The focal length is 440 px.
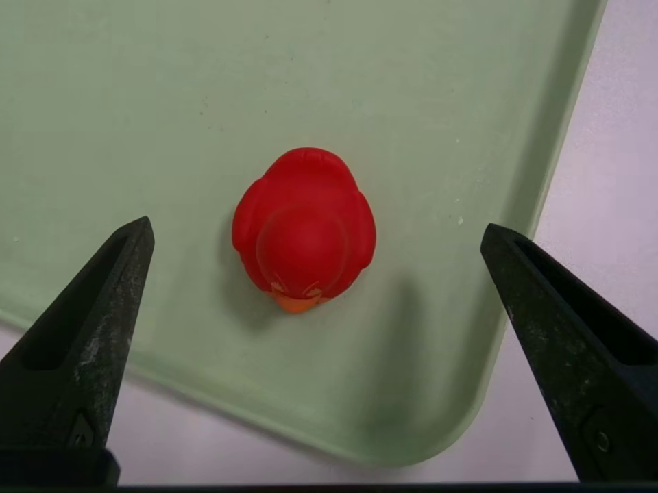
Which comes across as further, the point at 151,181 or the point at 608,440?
the point at 151,181

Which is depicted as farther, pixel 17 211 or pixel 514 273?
pixel 17 211

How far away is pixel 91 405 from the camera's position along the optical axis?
76 mm

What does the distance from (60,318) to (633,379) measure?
0.331ft

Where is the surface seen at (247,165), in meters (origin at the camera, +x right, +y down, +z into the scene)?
(-0.031, -0.030, 0.163)

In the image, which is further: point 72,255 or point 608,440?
point 72,255

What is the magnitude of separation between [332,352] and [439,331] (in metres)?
0.038

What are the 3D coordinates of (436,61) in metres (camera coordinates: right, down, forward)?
(0.041, -0.071, 0.174)

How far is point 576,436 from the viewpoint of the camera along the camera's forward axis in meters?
0.088

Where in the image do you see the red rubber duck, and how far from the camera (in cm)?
(303, 229), 12.0 cm

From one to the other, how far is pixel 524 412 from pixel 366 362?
0.057 m

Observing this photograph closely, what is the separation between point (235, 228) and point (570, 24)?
0.151 metres

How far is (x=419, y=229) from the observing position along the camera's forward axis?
16.4 centimetres

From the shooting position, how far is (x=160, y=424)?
0.149 metres

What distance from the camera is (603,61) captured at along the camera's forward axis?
181mm

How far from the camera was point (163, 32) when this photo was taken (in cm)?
16.9

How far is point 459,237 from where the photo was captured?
165 millimetres

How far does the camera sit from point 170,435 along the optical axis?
5.86 inches
